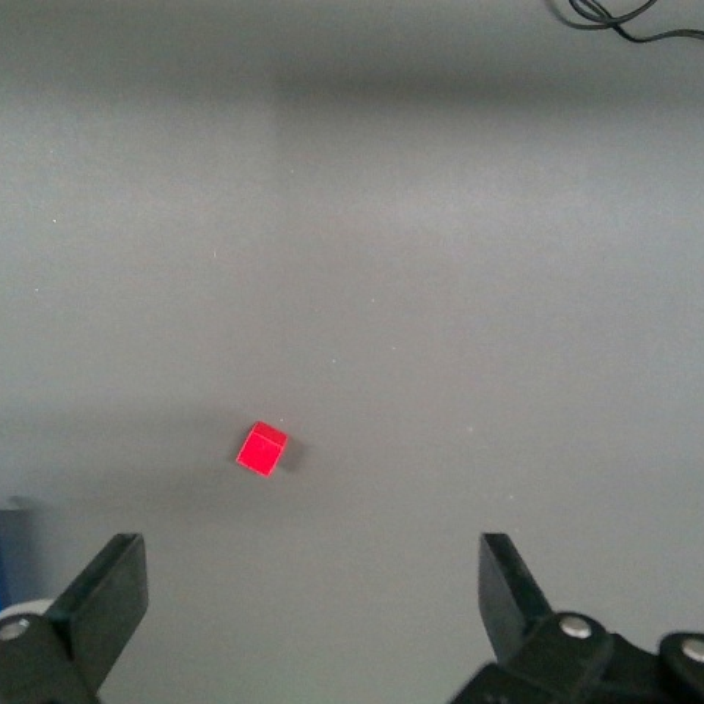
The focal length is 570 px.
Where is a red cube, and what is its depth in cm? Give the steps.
Location: (264, 446)
Endpoints: (252, 470), (273, 428)
Size in the image = √((273 − 252)² + (470 − 428)²) = 47 px
Real size ≈ 4.5 cm
Distance from the camera = focal length × real size ÷ size in the image = 570 × 4.5 ÷ 47 = 54.6 cm
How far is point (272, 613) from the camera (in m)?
0.62
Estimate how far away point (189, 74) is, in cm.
52.9
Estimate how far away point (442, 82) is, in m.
0.53
